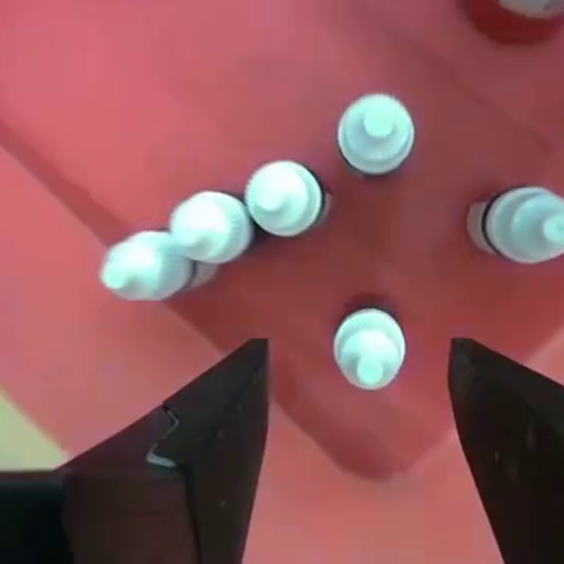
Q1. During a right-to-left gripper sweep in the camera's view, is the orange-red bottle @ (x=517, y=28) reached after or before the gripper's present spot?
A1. before

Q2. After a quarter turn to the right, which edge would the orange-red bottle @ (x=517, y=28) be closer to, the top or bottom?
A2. bottom

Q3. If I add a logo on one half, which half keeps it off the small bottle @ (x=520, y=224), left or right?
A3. left

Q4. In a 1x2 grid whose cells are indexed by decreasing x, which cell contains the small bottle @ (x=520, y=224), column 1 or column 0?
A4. column 0

